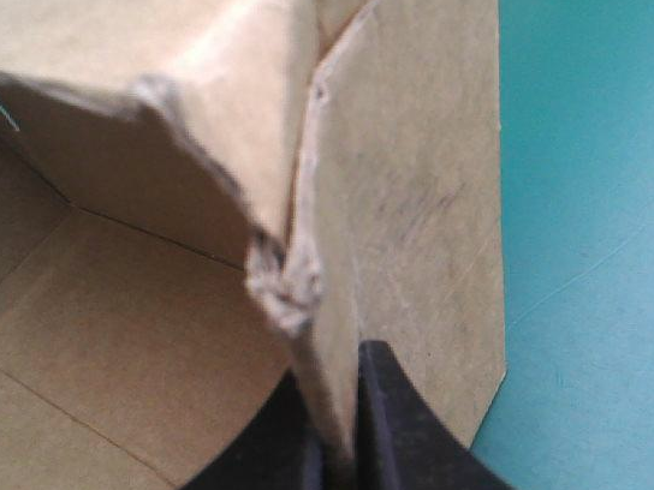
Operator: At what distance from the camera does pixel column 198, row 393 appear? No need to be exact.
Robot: 24 centimetres
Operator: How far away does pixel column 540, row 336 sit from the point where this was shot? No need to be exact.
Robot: 25 centimetres
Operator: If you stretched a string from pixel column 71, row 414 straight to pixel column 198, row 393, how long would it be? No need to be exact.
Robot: 6 centimetres
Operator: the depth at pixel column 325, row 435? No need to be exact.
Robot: 9 centimetres
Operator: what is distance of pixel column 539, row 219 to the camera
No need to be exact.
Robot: 28 centimetres
